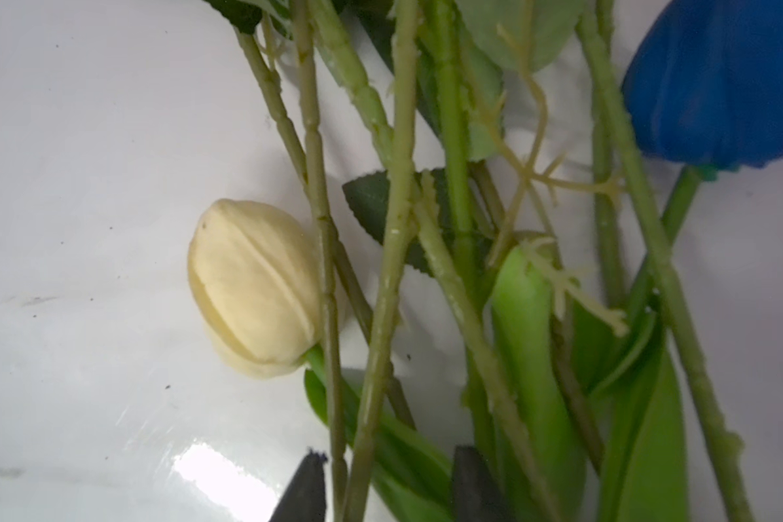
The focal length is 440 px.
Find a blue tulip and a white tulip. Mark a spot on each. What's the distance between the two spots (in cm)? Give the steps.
Blue tulip: pixel (725, 80), depth ≈ 8.4 cm
White tulip: pixel (253, 253), depth ≈ 10.0 cm
Gap in the image plane ≈ 10.0 cm
Depth gap = 10.0 − 8.4 = 1.6 cm
Total distance = √(gap in the image plane² + depth gap²) = √(10.0² + 1.6²) = 10.1 cm
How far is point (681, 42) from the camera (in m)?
0.09
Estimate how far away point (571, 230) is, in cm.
11.1
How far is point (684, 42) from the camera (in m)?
0.09
